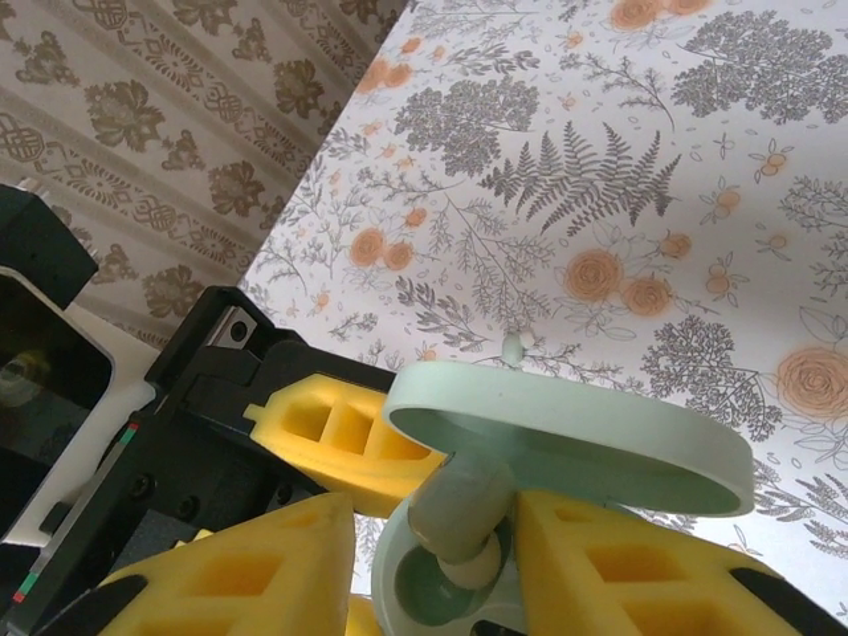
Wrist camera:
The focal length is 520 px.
To get the lid more centred, should the arm rotate the camera a bit left?
A: yes
B: no
Answer: B
If the photo is rotated 180 degrees, on which side of the earbud seen at (457, 509) does the lid appear, right or left?
A: left
B: right
Answer: A
